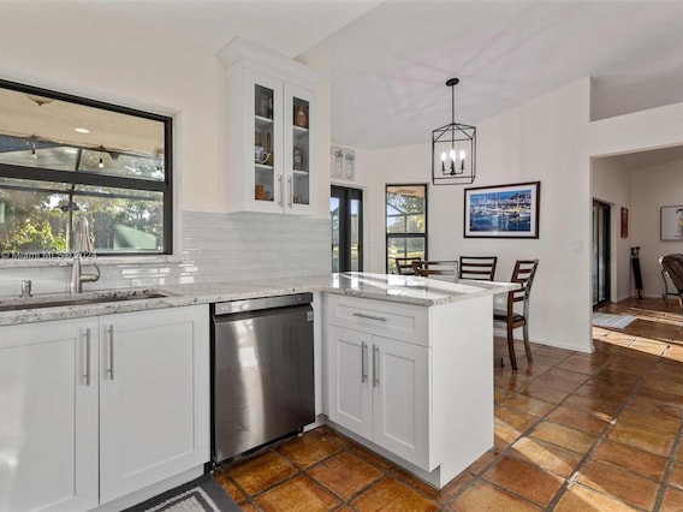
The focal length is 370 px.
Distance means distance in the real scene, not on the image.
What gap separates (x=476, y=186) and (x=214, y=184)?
353 centimetres

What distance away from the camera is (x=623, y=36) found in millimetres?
3277

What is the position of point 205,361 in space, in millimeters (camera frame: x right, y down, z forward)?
(-649, 499, 1744)

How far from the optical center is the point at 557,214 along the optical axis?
4.18m

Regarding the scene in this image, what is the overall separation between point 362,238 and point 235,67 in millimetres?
3320

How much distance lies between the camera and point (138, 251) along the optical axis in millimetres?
2193

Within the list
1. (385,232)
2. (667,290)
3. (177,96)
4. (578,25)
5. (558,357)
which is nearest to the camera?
(177,96)

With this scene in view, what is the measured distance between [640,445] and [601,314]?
4.57m

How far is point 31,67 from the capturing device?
1.77 meters

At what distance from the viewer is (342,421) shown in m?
2.08

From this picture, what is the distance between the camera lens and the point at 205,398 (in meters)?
1.75

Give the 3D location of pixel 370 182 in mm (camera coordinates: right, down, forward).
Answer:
(414, -1062, 5387)

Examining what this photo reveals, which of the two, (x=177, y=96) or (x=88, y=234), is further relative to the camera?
(x=177, y=96)

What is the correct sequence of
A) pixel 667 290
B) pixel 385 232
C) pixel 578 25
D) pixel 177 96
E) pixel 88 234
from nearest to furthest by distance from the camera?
pixel 88 234 < pixel 177 96 < pixel 578 25 < pixel 385 232 < pixel 667 290

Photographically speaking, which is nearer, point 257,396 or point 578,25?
point 257,396

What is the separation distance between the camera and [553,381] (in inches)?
123

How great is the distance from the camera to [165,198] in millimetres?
2298

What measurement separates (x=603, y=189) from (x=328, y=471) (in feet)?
20.9

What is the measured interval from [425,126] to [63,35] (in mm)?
3728

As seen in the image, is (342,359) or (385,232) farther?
(385,232)

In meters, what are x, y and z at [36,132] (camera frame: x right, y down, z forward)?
(-1.58, -0.64, 1.88)

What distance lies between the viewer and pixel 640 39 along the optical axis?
332 centimetres

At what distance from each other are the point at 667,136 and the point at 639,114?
1.06 feet
